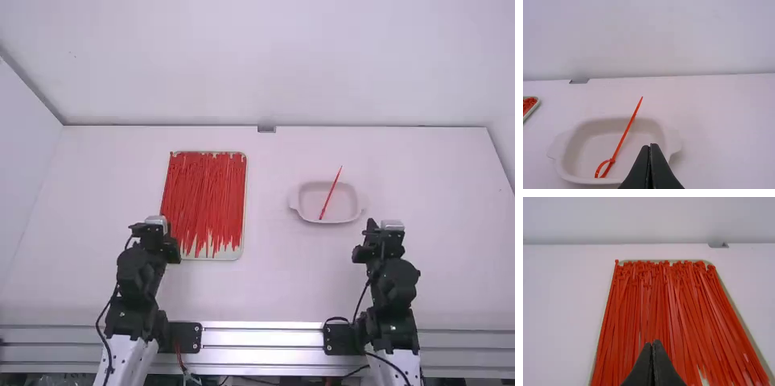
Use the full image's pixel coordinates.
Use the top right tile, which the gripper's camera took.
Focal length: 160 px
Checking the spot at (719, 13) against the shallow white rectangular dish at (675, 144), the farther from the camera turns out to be the spot at (719, 13).
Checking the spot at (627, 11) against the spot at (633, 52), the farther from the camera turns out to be the spot at (633, 52).
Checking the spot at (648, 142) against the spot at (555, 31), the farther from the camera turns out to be the spot at (555, 31).
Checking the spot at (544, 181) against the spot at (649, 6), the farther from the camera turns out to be the spot at (649, 6).
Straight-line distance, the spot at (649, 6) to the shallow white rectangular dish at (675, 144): 16 inches.
